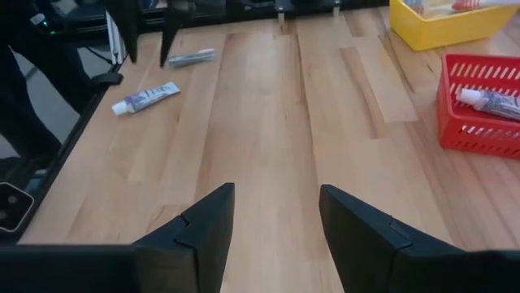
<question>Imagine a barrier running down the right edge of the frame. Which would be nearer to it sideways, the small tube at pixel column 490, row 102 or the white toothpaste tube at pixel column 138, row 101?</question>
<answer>the small tube</answer>
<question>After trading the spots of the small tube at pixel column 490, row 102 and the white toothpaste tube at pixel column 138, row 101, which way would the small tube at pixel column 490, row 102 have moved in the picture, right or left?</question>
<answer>left</answer>
